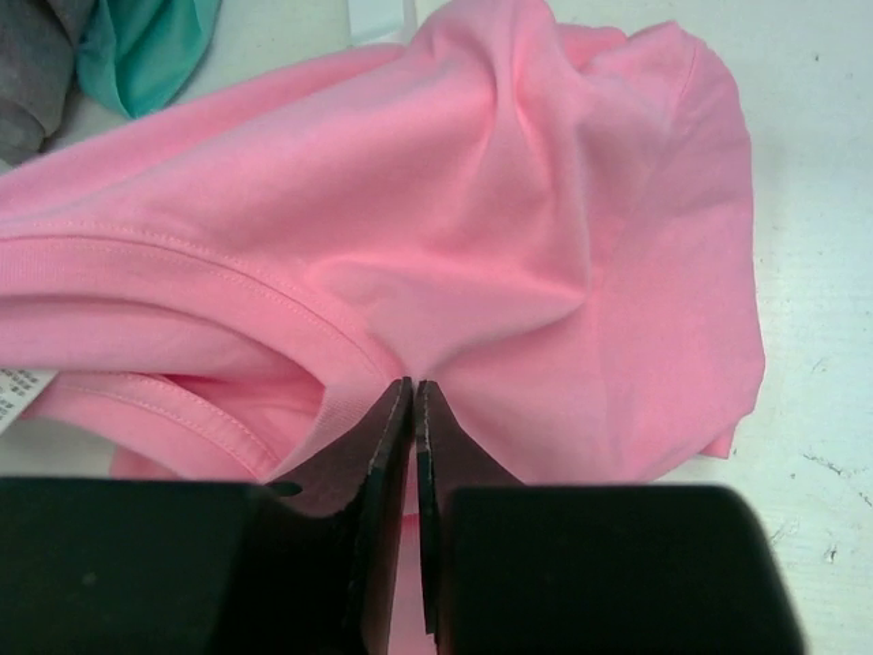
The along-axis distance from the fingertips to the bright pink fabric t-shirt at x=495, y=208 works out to seven centimetres.
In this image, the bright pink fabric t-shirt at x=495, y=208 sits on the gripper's right.
